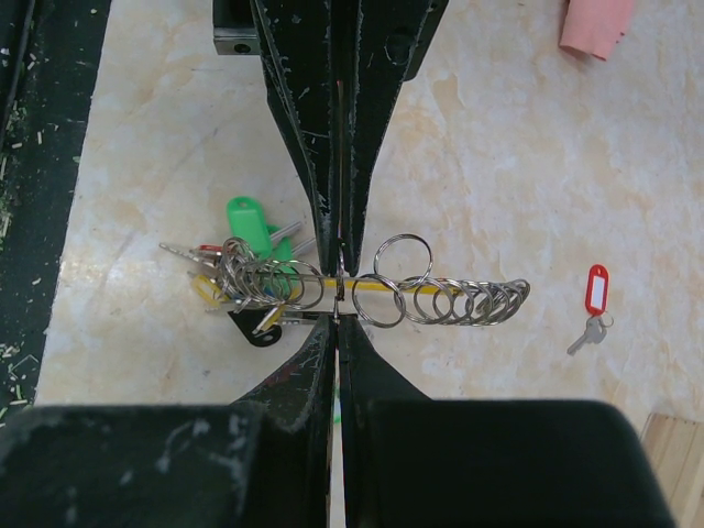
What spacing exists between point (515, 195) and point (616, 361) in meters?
0.190

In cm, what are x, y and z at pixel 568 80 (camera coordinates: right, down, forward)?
(20.8, -17.9, 41.0)

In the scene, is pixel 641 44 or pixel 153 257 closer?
pixel 153 257

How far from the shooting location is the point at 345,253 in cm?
15.2

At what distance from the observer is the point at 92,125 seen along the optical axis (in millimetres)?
248

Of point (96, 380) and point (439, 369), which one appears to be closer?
point (96, 380)

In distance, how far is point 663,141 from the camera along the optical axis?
46.3 cm

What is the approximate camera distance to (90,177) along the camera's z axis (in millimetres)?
245

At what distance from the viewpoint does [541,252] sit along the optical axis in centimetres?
37.7

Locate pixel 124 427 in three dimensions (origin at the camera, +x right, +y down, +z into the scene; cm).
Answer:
(-1.7, 1.2, 3.3)

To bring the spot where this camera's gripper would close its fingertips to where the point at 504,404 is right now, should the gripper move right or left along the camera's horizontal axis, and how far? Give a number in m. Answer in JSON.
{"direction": "right", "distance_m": 0.016}

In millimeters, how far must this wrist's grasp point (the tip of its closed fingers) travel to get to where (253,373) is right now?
143

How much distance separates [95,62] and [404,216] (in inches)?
8.84

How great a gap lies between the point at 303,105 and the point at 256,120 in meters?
0.182

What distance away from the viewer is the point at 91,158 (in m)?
0.246

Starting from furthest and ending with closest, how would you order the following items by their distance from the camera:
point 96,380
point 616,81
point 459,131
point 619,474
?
1. point 616,81
2. point 459,131
3. point 96,380
4. point 619,474

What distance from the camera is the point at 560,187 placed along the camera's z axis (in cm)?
39.4

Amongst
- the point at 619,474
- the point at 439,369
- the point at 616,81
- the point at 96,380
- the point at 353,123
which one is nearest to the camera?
the point at 619,474

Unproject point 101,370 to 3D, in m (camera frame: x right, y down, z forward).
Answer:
(-0.140, 0.057, 0.239)

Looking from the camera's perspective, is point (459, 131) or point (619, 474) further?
point (459, 131)

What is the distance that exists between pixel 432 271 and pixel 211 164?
0.576 feet

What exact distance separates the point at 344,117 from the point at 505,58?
12.68 inches

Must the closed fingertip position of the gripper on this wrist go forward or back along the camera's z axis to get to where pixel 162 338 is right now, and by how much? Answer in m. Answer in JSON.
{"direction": "forward", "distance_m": 0.104}

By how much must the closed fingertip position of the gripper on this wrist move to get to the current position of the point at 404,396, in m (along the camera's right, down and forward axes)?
(0.013, 0.004, -0.069)

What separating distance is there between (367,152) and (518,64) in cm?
33.0

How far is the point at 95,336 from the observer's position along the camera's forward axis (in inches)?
9.41

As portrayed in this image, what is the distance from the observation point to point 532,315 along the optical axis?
36.7 cm
